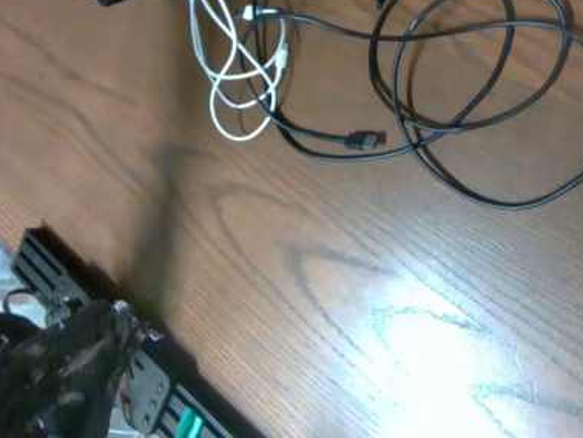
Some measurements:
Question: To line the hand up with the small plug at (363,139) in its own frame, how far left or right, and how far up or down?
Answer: 0.3 cm to the left, then 9.4 cm down.

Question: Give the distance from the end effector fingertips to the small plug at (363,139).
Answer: 34.0 cm.

